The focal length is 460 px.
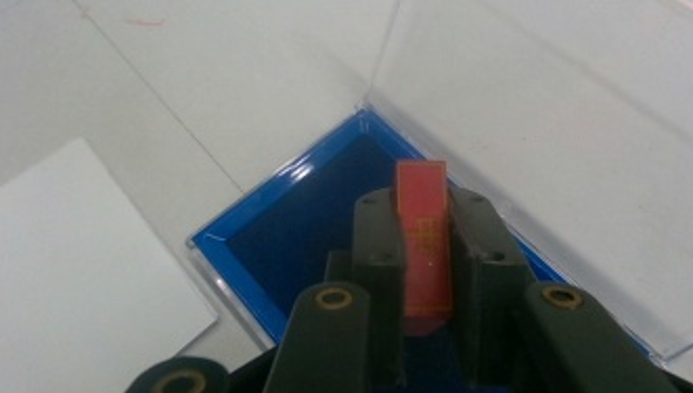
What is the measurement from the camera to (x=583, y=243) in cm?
16.5

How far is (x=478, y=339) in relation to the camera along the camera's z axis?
0.249ft

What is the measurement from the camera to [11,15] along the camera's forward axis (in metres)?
0.239

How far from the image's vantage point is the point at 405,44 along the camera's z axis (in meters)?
0.214

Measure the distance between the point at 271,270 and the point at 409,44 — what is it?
127mm

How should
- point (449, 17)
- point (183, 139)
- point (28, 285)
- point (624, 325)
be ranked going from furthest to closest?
point (449, 17) → point (183, 139) → point (28, 285) → point (624, 325)

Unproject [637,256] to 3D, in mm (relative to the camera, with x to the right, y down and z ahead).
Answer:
(108, 22, 161)

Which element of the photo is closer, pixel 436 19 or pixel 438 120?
pixel 438 120

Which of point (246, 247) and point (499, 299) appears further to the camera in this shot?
point (246, 247)

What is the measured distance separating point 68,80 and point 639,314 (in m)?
0.258

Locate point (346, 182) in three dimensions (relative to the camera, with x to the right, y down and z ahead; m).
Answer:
(0.000, -0.005, 0.166)

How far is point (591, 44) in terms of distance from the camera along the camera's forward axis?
0.207 m

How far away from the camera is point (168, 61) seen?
21.9 cm

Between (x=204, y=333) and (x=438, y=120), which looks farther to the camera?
(x=438, y=120)

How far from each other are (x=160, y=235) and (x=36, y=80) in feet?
0.352

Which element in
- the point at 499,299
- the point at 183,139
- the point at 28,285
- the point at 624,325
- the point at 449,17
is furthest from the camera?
the point at 449,17

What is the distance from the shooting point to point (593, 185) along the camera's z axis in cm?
17.5

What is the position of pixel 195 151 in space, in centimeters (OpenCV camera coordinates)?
(-6.3, -1.9, 19.5)

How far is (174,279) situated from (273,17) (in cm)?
13.5

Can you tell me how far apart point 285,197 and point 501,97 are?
4.15 inches

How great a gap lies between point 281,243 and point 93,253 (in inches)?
2.97

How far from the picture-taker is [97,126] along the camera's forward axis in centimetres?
20.4

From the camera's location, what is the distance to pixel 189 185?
7.40 inches
